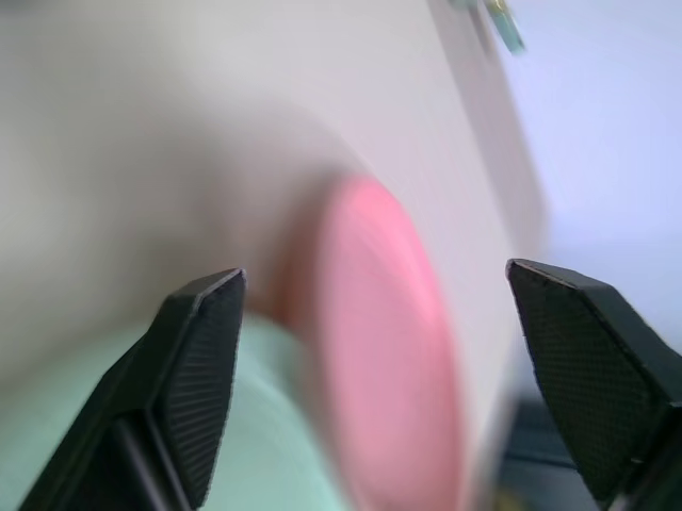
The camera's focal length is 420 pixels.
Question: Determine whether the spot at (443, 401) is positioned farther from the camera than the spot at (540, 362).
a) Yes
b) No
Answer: a

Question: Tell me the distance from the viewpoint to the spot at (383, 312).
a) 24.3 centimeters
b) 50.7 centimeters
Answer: a

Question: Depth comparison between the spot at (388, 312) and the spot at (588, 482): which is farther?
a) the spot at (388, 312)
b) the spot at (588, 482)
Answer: a

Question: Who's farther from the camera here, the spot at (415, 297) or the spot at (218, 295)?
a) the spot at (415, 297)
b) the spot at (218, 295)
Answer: a

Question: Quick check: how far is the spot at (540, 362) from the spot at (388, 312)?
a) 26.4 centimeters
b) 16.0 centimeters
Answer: b

